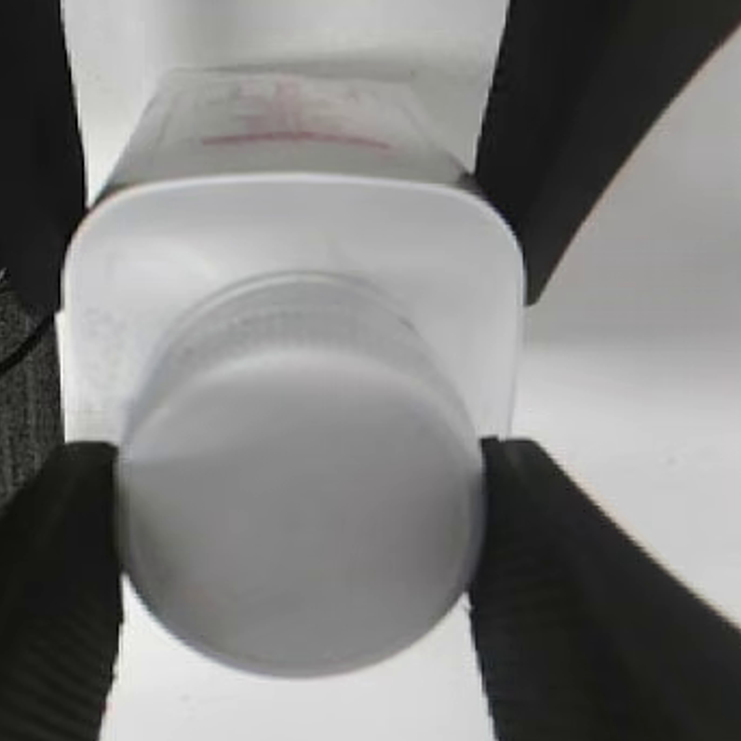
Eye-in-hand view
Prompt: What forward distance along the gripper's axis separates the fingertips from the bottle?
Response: 18 mm.

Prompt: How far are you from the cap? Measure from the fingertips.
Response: 11 mm.

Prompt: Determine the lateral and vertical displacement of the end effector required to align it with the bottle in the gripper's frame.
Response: Left by 0 mm; up by 29 mm.

